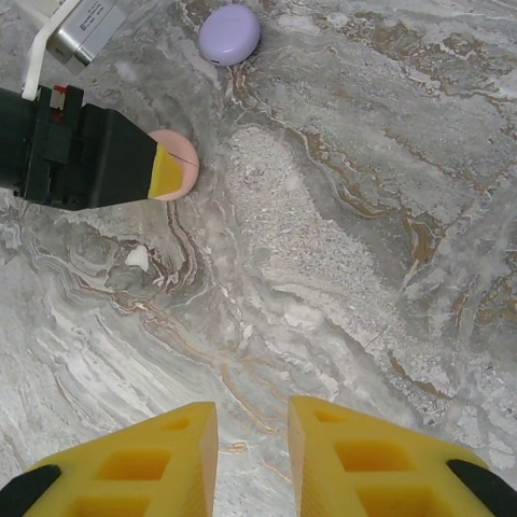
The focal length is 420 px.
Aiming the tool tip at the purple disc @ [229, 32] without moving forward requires 0.5 in to the left and 3.6 in up.
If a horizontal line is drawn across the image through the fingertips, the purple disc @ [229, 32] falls above it.
